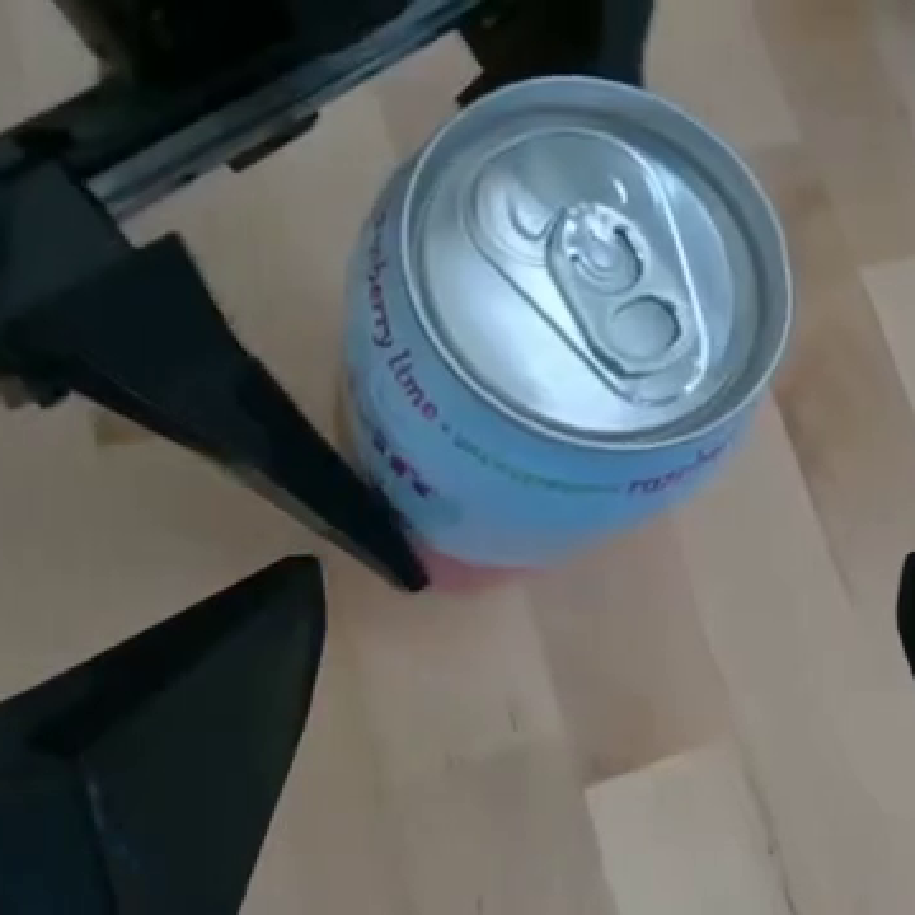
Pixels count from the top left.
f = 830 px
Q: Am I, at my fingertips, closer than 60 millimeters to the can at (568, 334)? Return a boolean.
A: true
